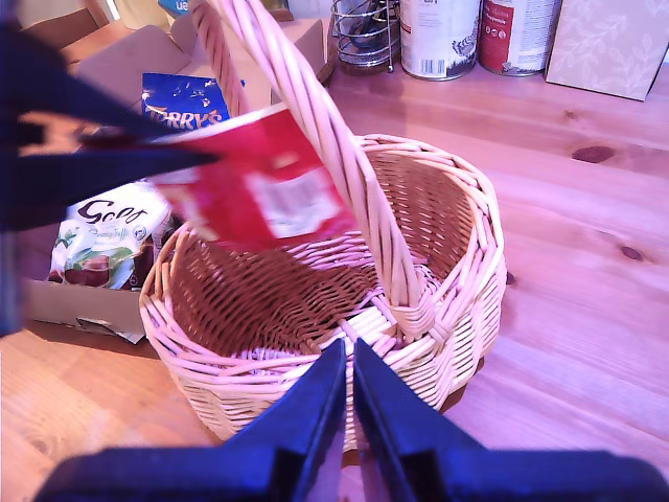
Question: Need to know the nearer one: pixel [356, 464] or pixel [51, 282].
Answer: Closer: pixel [356, 464]

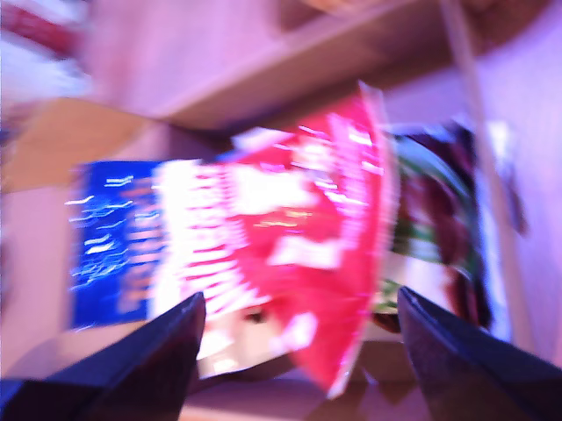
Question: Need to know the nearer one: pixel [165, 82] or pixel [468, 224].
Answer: Closer: pixel [468, 224]

